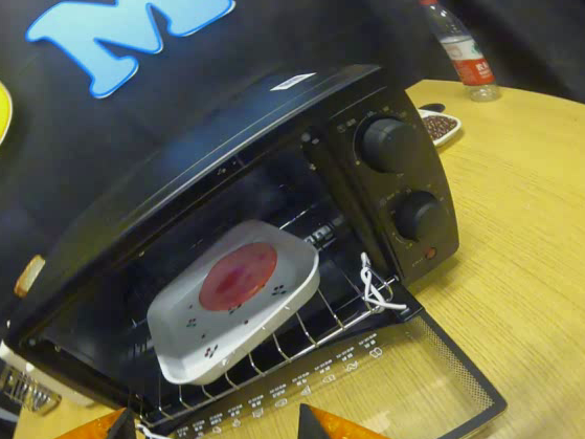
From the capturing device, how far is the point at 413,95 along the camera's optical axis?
2.064 feet

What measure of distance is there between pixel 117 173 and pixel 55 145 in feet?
0.475

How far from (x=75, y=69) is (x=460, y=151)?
65.1 centimetres

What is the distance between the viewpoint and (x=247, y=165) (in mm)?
179

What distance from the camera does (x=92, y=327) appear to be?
26.6 centimetres

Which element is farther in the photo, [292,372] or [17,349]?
[292,372]

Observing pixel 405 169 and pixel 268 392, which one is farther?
pixel 268 392

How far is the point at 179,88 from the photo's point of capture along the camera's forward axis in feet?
1.903

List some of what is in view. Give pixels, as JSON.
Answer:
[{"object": "water bottle", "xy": [463, 50]}, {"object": "white plate", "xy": [234, 300]}, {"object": "toaster oven", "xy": [264, 237]}, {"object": "wire rack", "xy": [306, 331]}]

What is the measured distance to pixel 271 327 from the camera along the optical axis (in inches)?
9.01

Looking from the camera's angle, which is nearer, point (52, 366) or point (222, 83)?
point (52, 366)

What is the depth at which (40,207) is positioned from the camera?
551 millimetres

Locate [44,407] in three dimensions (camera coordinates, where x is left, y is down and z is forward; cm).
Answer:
(39.8, 34.0, 36.8)

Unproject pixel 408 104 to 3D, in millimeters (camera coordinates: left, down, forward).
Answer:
(-72, -81, 188)

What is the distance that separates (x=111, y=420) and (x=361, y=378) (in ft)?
0.599

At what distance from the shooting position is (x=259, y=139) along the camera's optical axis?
0.176 meters

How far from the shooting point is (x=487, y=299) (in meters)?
0.229

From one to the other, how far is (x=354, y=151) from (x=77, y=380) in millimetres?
281
